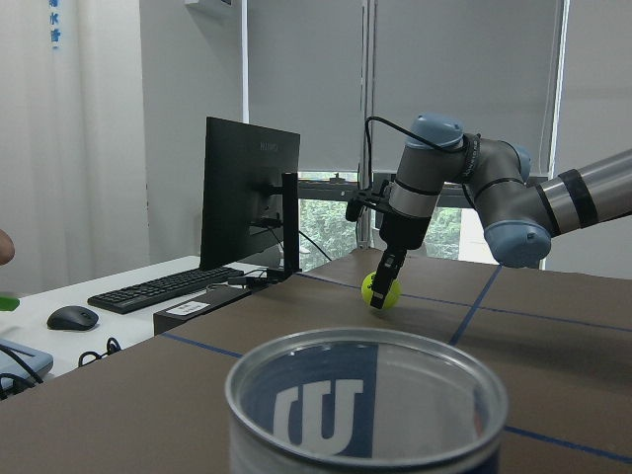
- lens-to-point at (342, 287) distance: 96.3 cm.
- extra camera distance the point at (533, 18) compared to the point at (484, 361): 153.7 cm.
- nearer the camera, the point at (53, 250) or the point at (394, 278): The point at (394, 278).
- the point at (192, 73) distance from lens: 239.9 cm.
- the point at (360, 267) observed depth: 115.2 cm.
